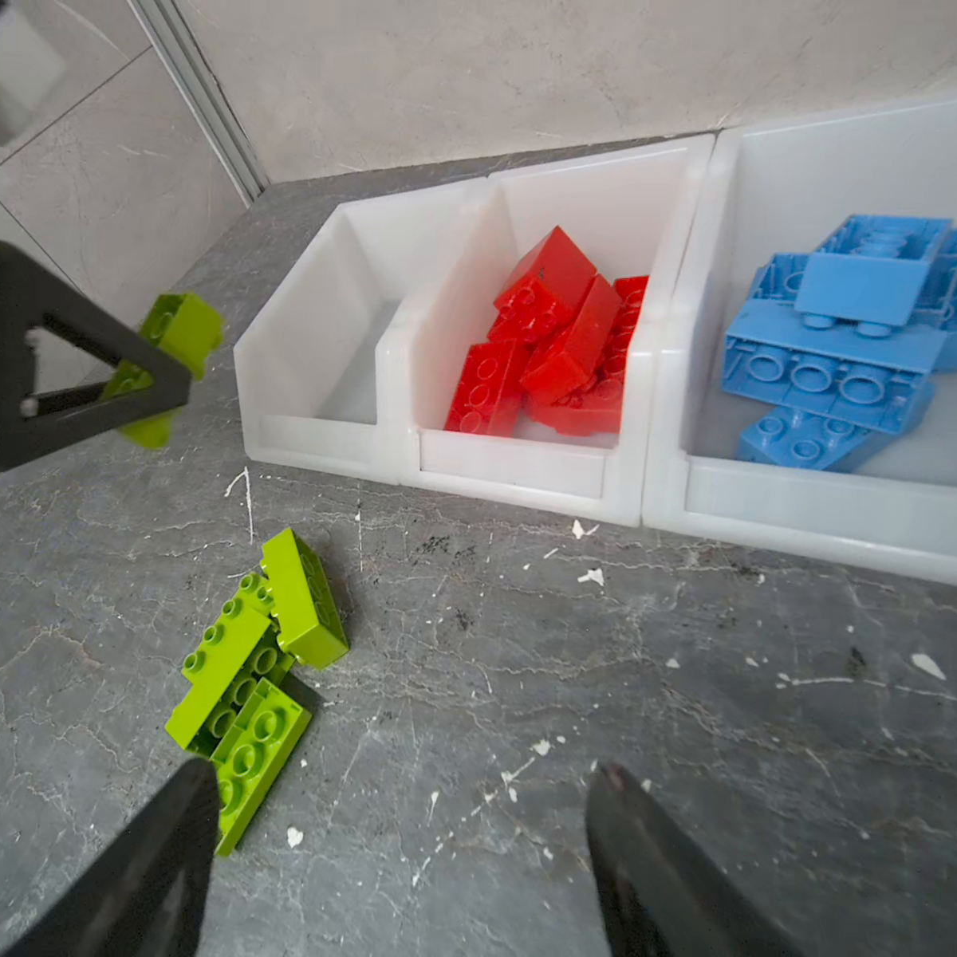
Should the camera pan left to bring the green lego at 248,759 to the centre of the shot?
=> Yes.
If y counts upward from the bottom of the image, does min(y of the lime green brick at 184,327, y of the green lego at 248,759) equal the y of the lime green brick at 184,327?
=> No.
